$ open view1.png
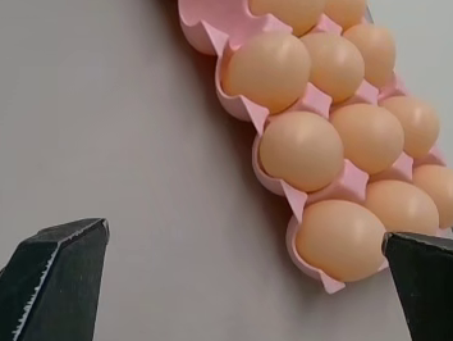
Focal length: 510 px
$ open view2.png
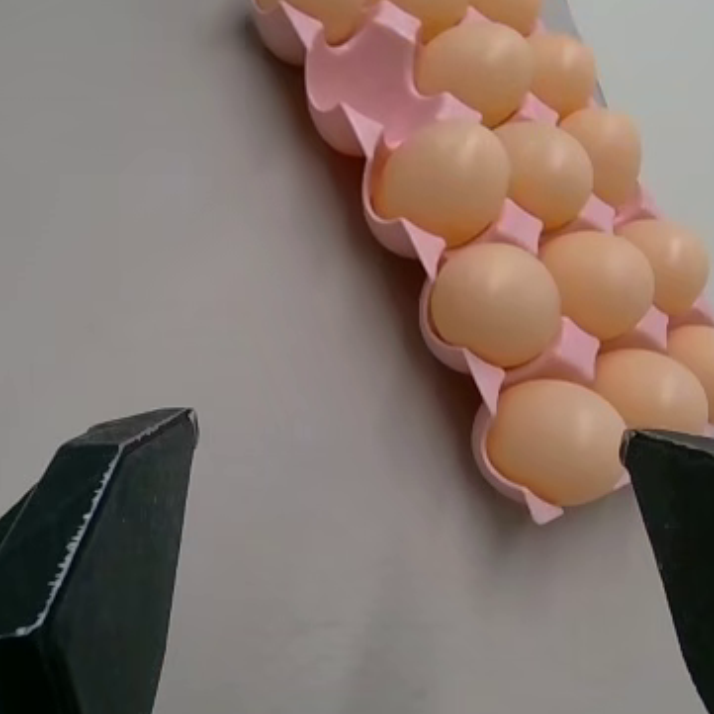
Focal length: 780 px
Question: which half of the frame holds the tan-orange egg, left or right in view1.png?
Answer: Right

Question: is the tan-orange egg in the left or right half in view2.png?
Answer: Right

